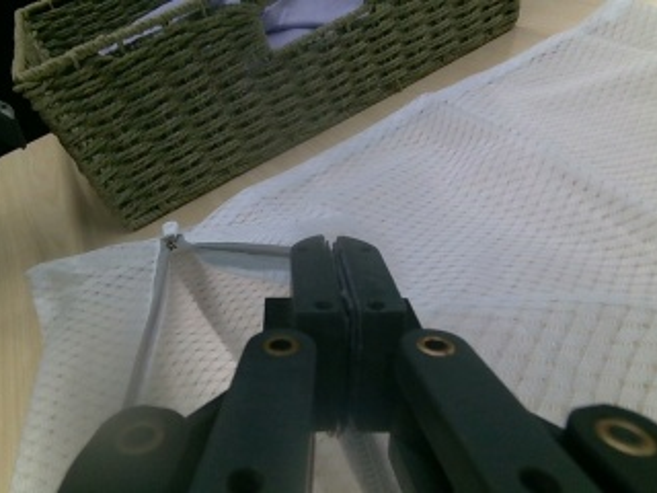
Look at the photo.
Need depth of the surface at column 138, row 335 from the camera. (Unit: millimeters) Roughly 232 mm.
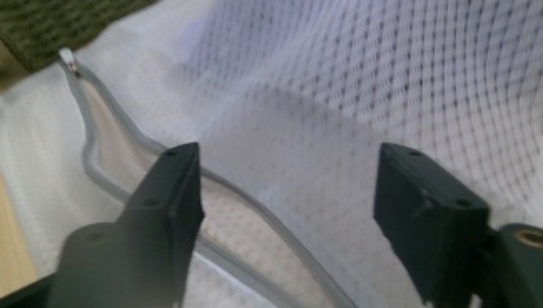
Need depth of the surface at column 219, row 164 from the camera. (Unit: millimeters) Roughly 200 mm.
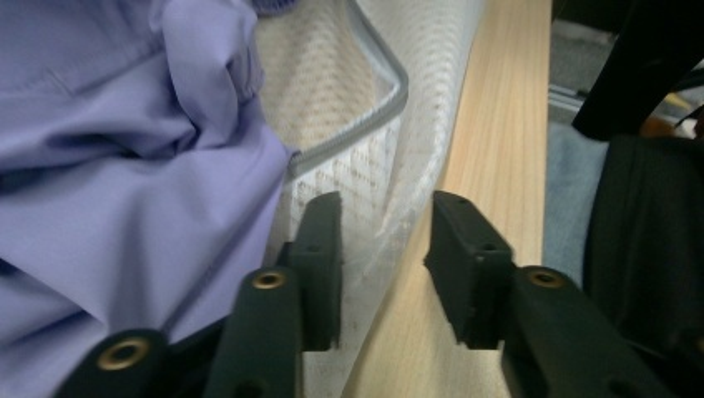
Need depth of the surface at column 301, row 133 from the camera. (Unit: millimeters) Roughly 152 mm.
